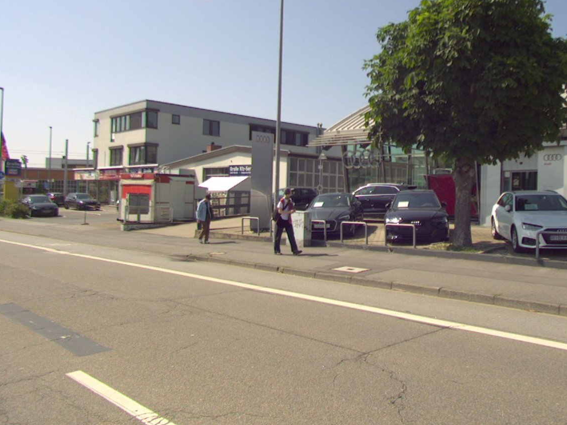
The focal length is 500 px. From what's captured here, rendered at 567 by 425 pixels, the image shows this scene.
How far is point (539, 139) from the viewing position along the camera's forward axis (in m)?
11.0

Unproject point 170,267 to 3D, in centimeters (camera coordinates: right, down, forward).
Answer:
(-248, 119, 1157)

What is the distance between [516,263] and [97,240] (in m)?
16.2

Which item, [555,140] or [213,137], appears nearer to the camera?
[555,140]

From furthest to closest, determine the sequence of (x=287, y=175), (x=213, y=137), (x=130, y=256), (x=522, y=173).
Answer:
(x=213, y=137), (x=287, y=175), (x=522, y=173), (x=130, y=256)

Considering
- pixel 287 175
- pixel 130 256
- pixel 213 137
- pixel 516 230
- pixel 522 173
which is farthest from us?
pixel 213 137

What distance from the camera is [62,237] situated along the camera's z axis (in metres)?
22.5

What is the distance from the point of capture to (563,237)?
10.5m

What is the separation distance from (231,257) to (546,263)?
7626 millimetres

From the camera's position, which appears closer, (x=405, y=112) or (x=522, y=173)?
(x=405, y=112)

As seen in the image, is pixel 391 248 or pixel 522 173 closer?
pixel 391 248

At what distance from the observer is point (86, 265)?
12083mm

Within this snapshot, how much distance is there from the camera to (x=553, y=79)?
10173 mm

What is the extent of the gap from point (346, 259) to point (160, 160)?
44218 mm

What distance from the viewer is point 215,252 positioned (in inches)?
584

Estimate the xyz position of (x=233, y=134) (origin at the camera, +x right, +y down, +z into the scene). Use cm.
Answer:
(-577, -886, 5887)

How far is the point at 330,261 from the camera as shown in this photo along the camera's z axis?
11932 mm

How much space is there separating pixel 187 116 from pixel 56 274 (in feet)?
153

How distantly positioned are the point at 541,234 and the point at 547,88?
10.4ft

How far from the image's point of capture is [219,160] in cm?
4184

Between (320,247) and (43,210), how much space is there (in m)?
29.5

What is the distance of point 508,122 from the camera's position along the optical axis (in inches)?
471

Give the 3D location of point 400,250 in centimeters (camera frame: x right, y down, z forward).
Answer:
(305, 96, 1271)
